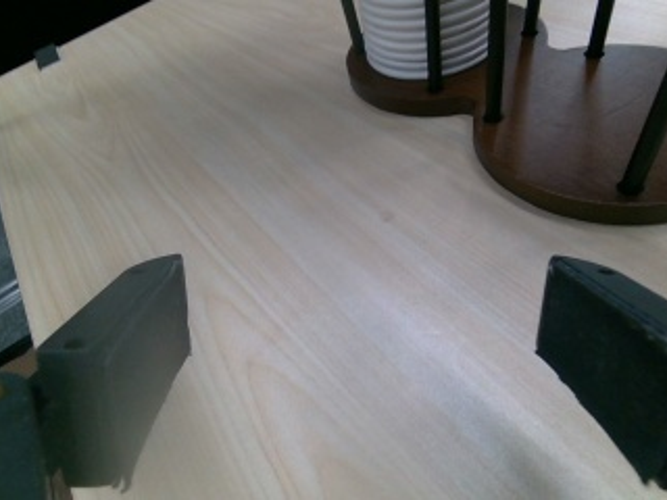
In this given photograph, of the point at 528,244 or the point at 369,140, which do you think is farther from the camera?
the point at 369,140

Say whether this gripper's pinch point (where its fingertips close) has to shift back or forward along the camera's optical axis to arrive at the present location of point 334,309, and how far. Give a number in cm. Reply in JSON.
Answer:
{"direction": "forward", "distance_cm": 5.7}

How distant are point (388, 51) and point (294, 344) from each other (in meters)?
0.157

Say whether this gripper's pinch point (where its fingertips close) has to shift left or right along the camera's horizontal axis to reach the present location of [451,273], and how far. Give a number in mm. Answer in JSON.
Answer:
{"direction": "right", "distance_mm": 37}

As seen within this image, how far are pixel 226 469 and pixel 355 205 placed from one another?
0.381 feet

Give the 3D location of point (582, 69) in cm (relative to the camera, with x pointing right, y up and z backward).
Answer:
(11.5, 8.4, -21.1)

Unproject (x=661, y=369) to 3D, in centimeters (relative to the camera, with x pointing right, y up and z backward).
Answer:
(4.8, -1.7, -6.7)

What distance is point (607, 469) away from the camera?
11.9 centimetres

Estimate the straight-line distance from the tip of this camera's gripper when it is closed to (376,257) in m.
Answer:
0.068

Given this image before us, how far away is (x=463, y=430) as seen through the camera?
13.3 cm

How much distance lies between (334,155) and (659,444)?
183 mm

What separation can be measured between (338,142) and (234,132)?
0.067 m

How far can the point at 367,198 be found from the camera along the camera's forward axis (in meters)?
0.202

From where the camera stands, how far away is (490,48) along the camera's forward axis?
6.99 inches

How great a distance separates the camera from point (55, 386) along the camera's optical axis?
6.3 cm

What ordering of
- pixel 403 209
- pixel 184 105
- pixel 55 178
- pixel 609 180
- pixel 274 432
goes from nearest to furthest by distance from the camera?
pixel 274 432, pixel 609 180, pixel 403 209, pixel 55 178, pixel 184 105

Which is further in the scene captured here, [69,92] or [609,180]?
[69,92]

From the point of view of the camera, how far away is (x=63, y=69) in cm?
38.8

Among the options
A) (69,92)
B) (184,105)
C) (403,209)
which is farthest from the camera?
(69,92)

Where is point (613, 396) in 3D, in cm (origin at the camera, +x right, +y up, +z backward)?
(4.8, -2.5, -7.8)

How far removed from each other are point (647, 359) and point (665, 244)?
11.1cm

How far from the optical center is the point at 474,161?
0.203 metres

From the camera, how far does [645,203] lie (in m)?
0.157

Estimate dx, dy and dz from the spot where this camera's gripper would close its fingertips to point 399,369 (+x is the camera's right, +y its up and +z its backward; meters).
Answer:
(0.015, -0.033, -0.036)

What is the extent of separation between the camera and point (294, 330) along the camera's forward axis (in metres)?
0.167

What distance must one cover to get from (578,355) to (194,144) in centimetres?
23.1
